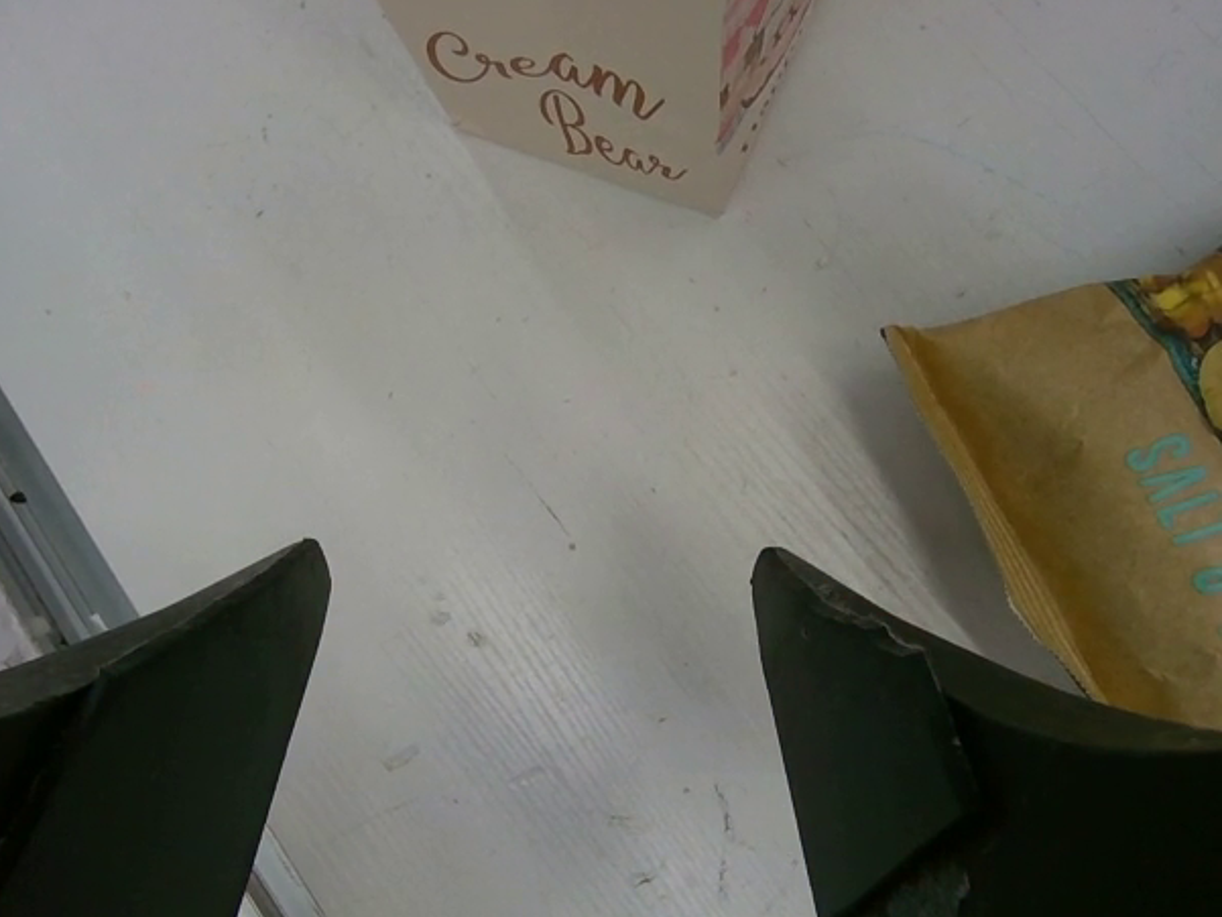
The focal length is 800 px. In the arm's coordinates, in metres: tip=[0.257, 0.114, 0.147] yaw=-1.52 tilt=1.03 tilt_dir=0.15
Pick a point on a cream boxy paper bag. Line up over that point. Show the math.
Cream boxy paper bag: pixel (633, 80)
Going straight down, the gripper lands at: (615, 575)
Error right in the image ≈ 0.014 m
Error up in the image ≈ 0.132 m
Image right, in the arm's axes = (cos(yaw), sin(yaw)) = (cos(-1.52), sin(-1.52)) = (0.051, -0.999)
Image up, in the arm's axes = (-sin(yaw), cos(yaw)) = (0.999, 0.051)
Move = error right × image right + error up × image up = 0.014 × (0.051, -0.999) + 0.132 × (0.999, 0.051) = (0.133, -0.007) m
New position = tip + move = (0.257, 0.114) + (0.133, -0.007) = (0.390, 0.107) m
Length of the move = √(0.133² + (-0.007)²) = 0.133 m
Lined up before the move (within 0.02 m)? 0.133 ≥ 0.02, so no
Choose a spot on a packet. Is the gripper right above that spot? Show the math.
Packet: pixel (1070, 405)
Going straight down, the gripper lands at: (615, 575)
Error right in the image ≈ 0.125 m
Error up in the image ≈ 0.043 m
Image right, in the arm's axes = (cos(yaw), sin(yaw)) = (cos(-1.52), sin(-1.52)) = (0.051, -0.999)
Image up, in the arm's axes = (-sin(yaw), cos(yaw)) = (0.999, 0.051)
Move = error right × image right + error up × image up = 0.125 × (0.051, -0.999) + 0.043 × (0.999, 0.051) = (0.049, -0.123) m
New position = tip + move = (0.257, 0.114) + (0.049, -0.123) = (0.306, -0.009) m
Length of the move = √(0.049² + (-0.123)²) = 0.132 m
Lined up (within 0.02 m)? 0.132 ≥ 0.02, so no
